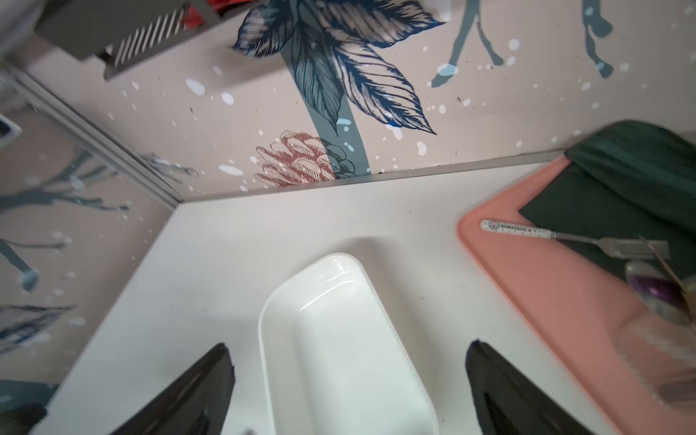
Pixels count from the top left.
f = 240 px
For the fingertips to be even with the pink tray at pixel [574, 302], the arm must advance 14.8 cm.
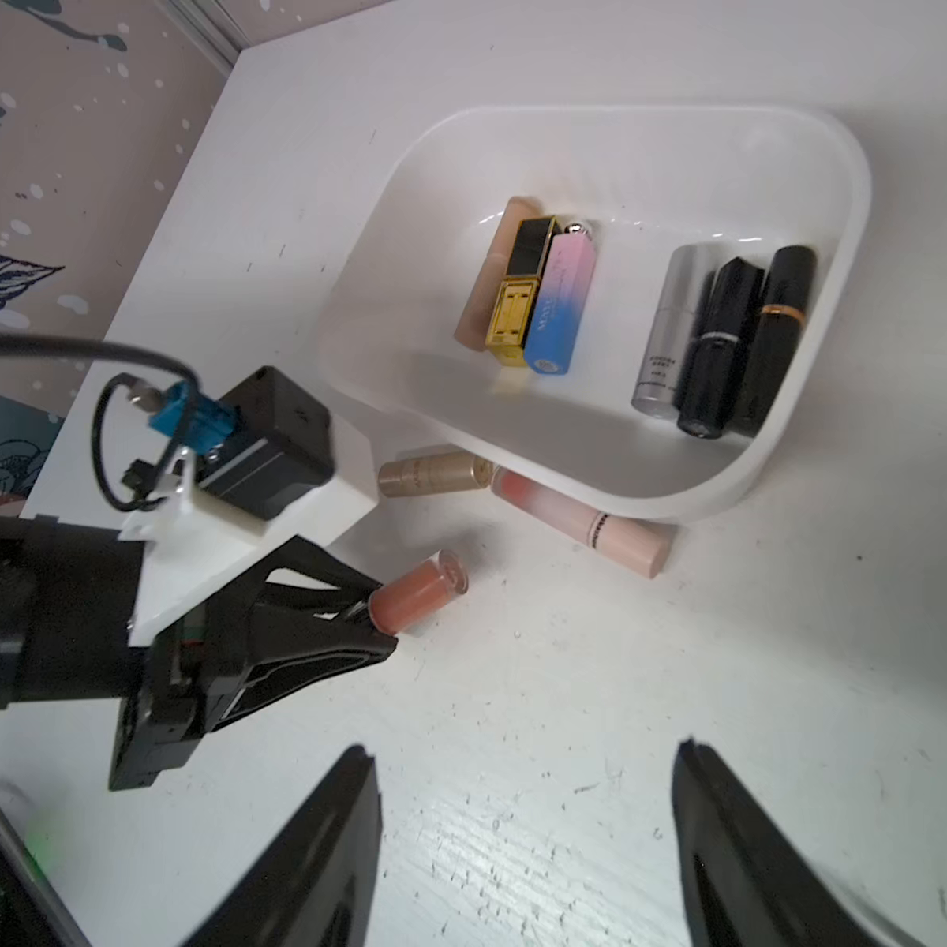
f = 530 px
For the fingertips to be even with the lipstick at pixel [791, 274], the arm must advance 18.2 cm.
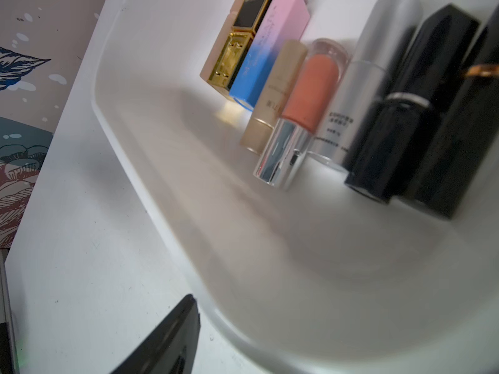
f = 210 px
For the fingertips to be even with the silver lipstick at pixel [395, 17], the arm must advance 5.7 cm.
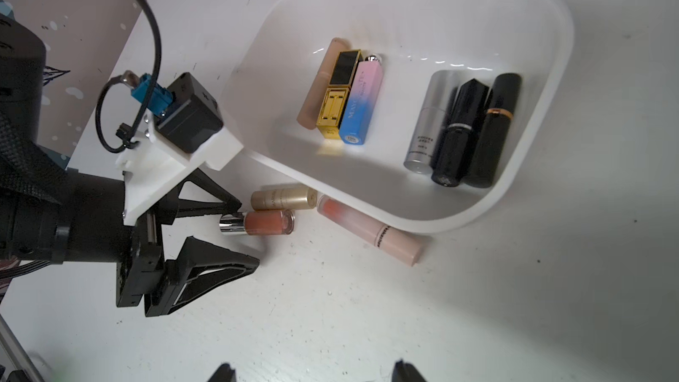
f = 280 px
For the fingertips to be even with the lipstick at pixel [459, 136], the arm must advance 15.3 cm.
